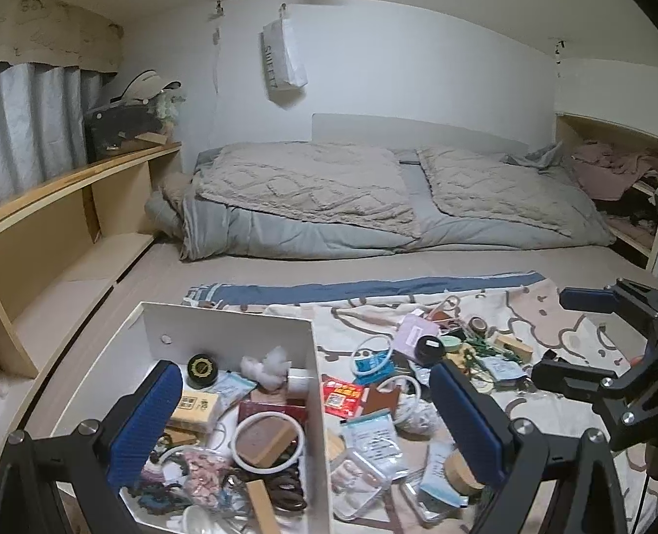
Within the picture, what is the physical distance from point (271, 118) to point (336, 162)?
367mm

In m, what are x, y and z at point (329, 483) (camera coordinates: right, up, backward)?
(0.004, -0.195, -0.220)

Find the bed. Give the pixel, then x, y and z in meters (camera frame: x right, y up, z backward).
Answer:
(189, 265), at (-0.380, 0.004, -0.761)

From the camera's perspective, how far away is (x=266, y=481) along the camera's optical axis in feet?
0.825

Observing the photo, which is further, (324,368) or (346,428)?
(324,368)

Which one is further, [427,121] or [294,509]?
[427,121]

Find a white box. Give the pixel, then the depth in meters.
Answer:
(228, 334), 0.414 meters

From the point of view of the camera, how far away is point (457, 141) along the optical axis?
1.286 m

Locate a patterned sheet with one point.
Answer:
(564, 329)

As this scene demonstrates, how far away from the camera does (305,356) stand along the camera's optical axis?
423 millimetres

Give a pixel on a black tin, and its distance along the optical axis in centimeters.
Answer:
(204, 367), 39.9 centimeters

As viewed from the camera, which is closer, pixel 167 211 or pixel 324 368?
pixel 324 368

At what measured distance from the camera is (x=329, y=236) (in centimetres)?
88.0

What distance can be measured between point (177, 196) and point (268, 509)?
33.70 inches

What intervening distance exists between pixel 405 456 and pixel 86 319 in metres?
0.653

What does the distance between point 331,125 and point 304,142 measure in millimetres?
159

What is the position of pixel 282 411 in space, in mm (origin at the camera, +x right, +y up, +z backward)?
(-56, -184, -348)

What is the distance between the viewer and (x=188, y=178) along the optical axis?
89.1 cm

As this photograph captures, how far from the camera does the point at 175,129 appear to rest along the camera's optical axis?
3.455 feet

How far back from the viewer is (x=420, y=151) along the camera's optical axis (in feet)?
4.025

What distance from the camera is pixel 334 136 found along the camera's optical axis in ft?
3.953
